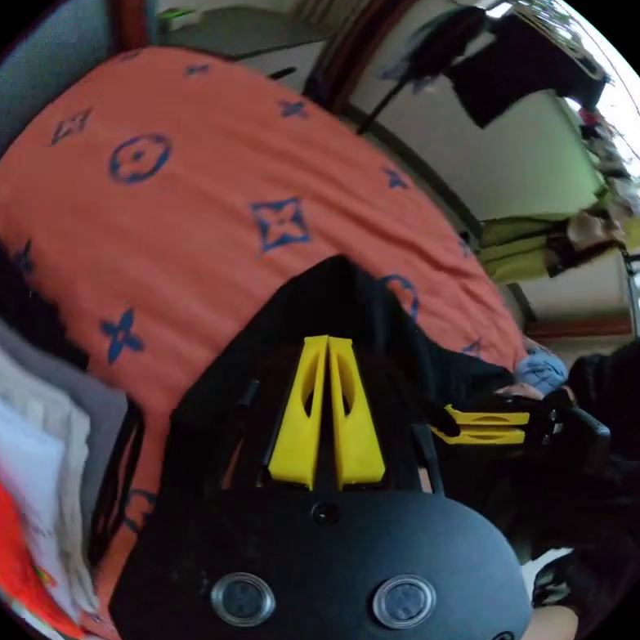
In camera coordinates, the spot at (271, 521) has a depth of 41 mm.
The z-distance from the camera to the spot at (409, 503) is 44 mm.
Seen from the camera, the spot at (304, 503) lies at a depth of 46 mm.
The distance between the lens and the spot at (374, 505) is 44 mm.
